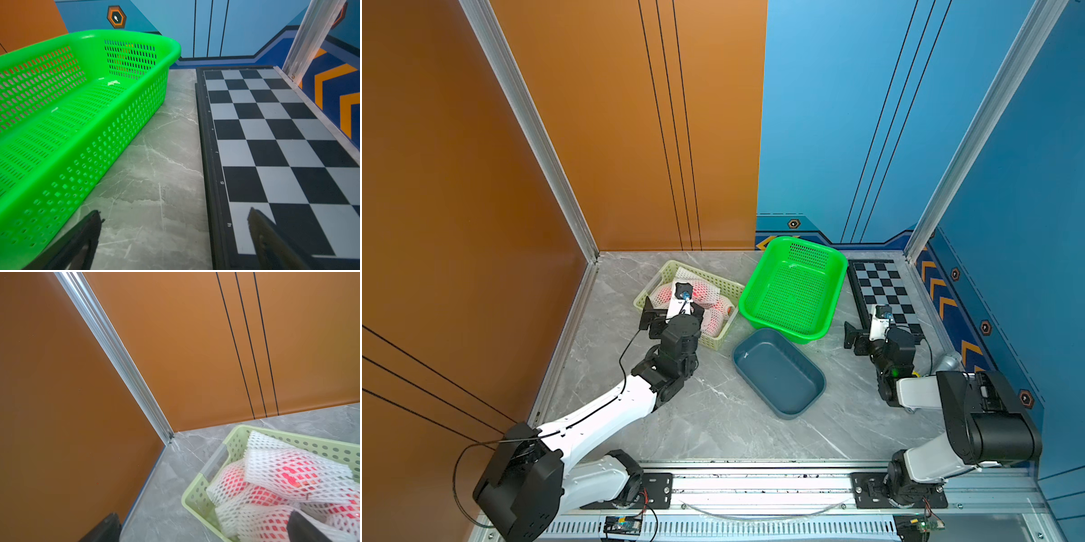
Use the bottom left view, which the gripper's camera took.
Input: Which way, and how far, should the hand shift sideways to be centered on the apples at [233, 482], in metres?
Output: 0.053 m to the right, roughly.
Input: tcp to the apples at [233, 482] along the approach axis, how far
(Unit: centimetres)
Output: 17.8 cm more.
